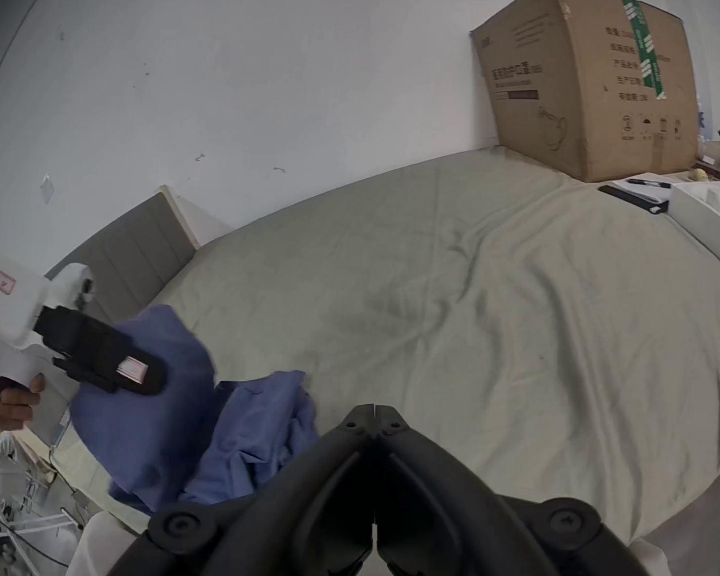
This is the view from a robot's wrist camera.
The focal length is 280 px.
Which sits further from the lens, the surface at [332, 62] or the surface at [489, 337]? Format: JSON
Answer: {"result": "surface at [332, 62]"}
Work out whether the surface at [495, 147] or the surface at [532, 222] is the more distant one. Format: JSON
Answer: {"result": "surface at [495, 147]"}
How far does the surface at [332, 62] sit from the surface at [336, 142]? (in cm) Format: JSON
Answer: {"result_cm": 33.4}
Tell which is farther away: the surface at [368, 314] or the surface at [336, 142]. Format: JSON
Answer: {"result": "surface at [336, 142]"}
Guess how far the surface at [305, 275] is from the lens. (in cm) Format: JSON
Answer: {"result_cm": 54.3}
